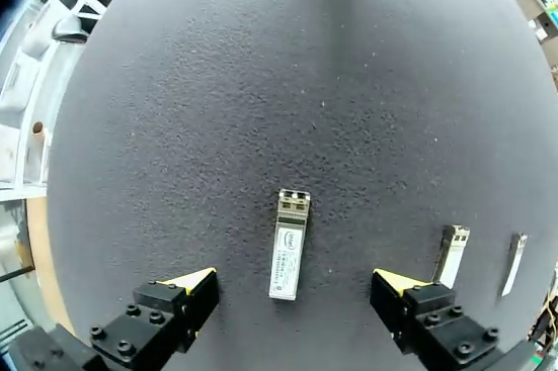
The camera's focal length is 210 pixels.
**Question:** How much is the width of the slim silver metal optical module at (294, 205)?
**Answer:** 1.3 centimetres.

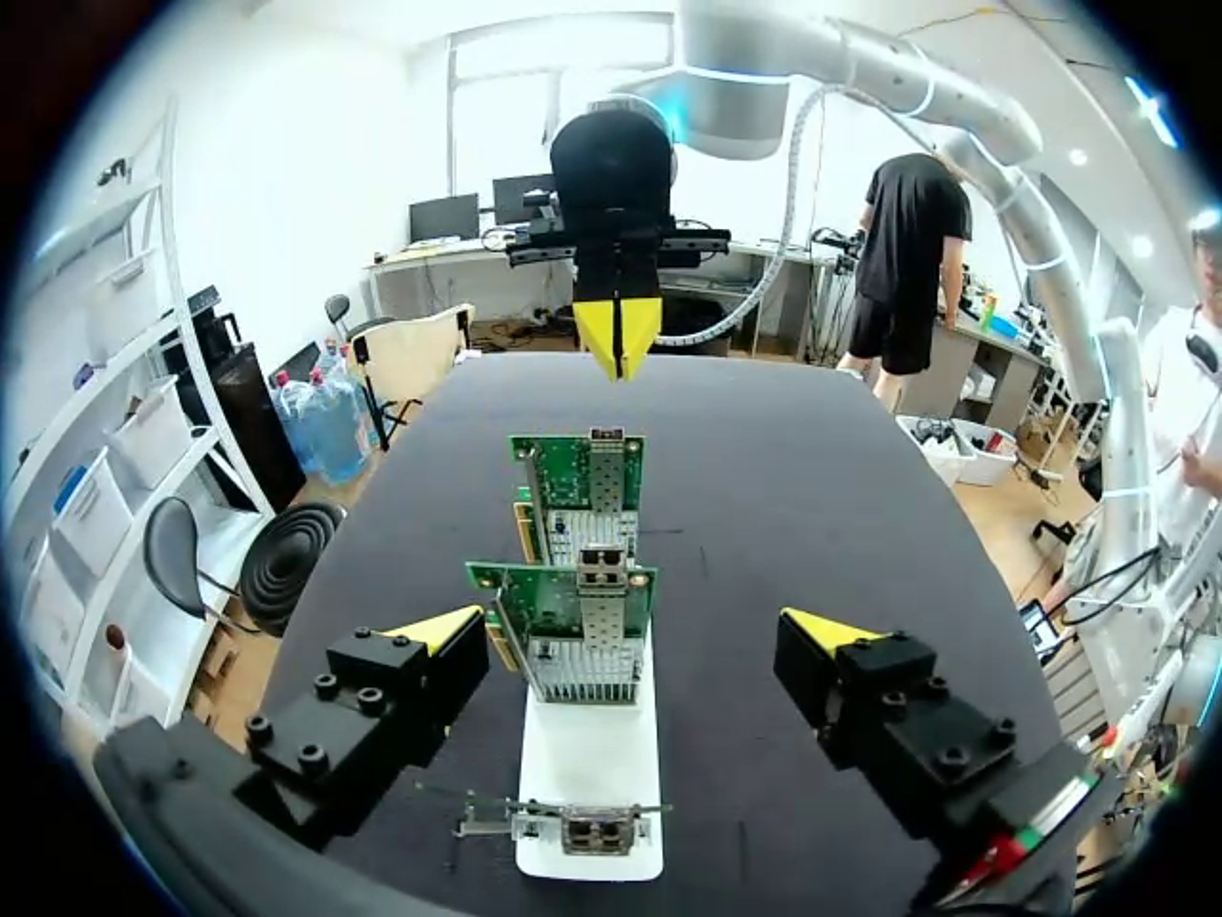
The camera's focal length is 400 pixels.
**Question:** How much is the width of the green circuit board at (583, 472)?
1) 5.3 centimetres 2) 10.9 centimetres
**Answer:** 1) 5.3 centimetres

